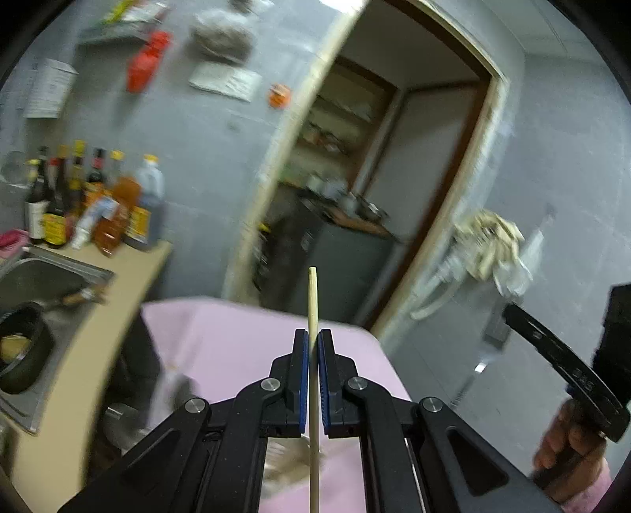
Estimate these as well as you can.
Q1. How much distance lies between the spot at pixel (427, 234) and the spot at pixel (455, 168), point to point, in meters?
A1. approx. 0.330 meters

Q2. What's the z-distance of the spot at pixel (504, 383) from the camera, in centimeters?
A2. approx. 58.8 centimeters

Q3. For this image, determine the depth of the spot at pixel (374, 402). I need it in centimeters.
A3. approx. 6.6 centimeters

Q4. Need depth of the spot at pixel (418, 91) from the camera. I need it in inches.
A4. approx. 54.4 inches

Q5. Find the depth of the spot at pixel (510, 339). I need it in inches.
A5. approx. 24.6 inches

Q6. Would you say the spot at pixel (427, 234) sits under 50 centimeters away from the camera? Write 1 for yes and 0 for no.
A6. 0

